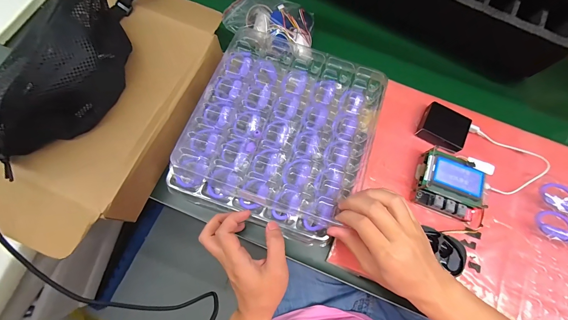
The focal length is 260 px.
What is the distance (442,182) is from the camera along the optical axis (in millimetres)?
396

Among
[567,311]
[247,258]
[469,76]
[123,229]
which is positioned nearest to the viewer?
[247,258]

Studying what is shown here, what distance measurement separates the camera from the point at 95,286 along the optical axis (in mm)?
914

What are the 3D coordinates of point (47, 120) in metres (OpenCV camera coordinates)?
(-0.304, -0.051, 0.329)

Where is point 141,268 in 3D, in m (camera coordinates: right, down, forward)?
(-0.599, 0.455, 1.075)

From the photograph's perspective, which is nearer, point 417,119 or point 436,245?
point 436,245

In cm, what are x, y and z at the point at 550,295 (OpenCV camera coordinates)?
(39.7, 20.1, 38.2)

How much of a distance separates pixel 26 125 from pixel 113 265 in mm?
911

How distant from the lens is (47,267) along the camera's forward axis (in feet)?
2.302

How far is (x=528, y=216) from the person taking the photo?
1.376 feet

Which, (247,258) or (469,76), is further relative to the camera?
(469,76)

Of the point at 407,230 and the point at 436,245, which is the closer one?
the point at 407,230

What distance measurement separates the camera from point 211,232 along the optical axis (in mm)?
336

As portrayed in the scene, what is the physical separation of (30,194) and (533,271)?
711 mm

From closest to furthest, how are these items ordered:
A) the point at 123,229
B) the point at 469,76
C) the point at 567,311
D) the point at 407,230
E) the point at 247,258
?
the point at 407,230 < the point at 247,258 < the point at 567,311 < the point at 469,76 < the point at 123,229

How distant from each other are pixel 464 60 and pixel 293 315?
0.594 meters

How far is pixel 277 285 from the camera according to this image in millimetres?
325

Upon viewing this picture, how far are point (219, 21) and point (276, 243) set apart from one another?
0.371 m

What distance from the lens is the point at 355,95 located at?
0.408 m

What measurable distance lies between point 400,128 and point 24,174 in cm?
56.8

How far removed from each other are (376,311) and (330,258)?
0.726ft

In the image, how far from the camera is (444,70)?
0.521m

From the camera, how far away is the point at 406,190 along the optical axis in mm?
432
